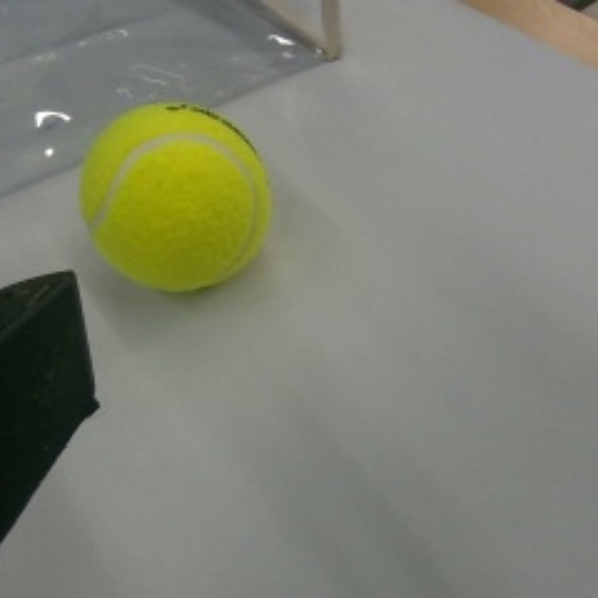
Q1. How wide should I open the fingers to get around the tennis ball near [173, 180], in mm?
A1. My estimate is 62 millimeters.

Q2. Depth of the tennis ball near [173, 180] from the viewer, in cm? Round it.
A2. It's about 17 centimeters away.

